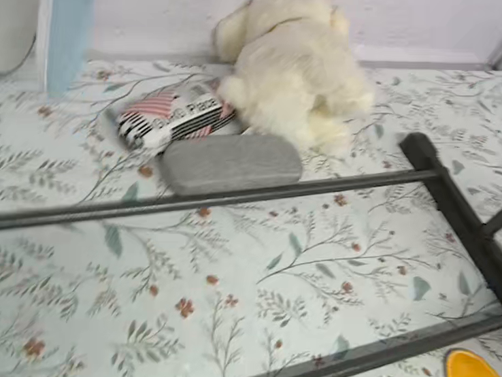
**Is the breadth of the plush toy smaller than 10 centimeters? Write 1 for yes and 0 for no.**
0

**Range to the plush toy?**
51.1 centimeters

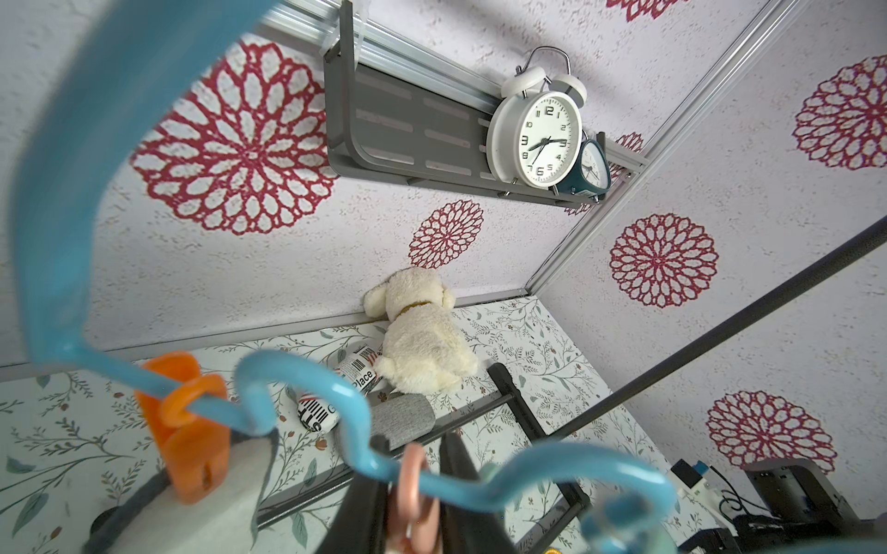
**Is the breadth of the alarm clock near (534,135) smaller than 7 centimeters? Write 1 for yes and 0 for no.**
0

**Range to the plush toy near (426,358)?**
48.3 centimeters

